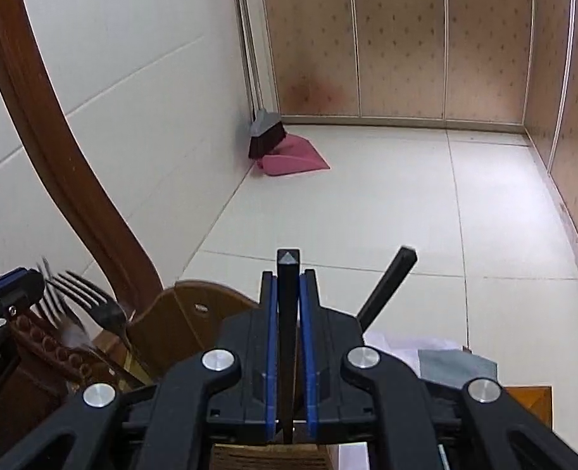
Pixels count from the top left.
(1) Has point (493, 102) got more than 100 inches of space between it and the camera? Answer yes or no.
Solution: No
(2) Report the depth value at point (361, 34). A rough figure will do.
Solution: 148 centimeters
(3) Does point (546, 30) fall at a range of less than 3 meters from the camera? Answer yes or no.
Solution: Yes
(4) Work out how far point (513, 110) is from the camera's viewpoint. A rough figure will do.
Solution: 149 centimeters
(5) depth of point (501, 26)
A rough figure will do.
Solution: 126 centimeters
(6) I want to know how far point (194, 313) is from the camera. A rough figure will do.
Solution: 23 centimeters
